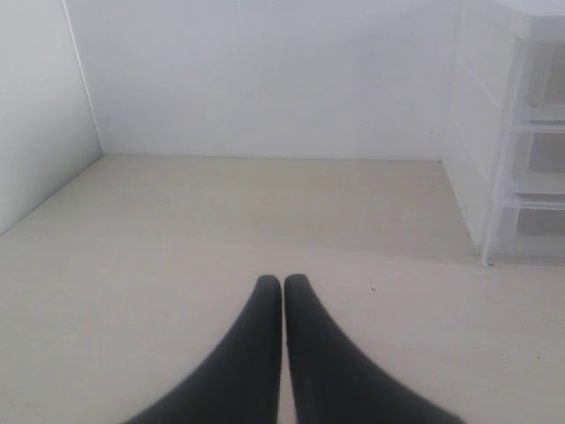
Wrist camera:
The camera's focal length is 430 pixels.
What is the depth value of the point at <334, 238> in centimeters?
Approximately 49.7 cm
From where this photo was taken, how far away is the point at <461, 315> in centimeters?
Approximately 38.8 cm
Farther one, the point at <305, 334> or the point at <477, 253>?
The point at <477, 253>
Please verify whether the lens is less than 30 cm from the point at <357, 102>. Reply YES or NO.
NO
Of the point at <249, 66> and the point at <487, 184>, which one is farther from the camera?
The point at <249, 66>
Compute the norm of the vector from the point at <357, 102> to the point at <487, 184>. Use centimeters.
Approximately 26.7 cm
